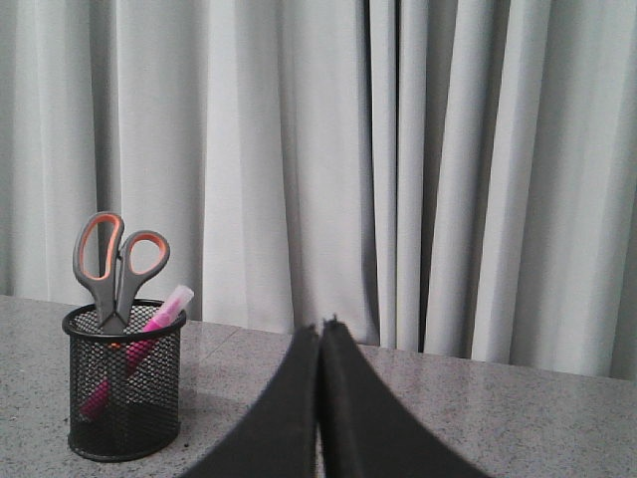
Q1. I'm wondering how far the point at column 535, row 57 is from the point at column 317, row 203. Use mm.
A1. 315 mm

Q2. From where this photo was taken, how far away is the point at column 517, row 183, in mm?
A2. 587 mm

Q3. Need depth of the point at column 541, row 296 from the camera. Use mm.
A3. 623 mm

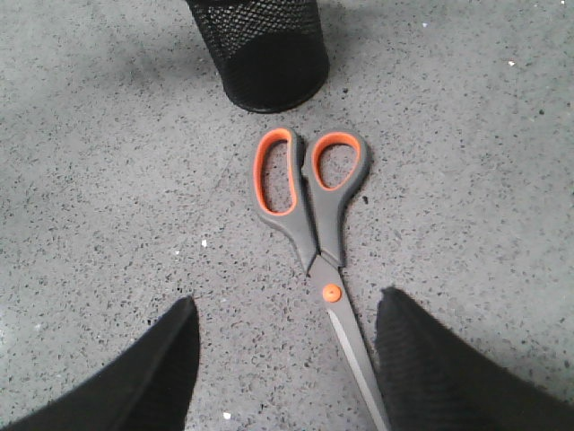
Q4. I'm wondering how far the point at column 80, row 163 is from the point at column 60, row 49. Use mm.
A4. 141 mm

Q5. From where this photo was taken, how far away is the point at column 428, row 198, in mm?
A5. 260 mm

Q6. Need depth of the point at column 284, row 206 from the camera. Use mm.
A6. 276 mm

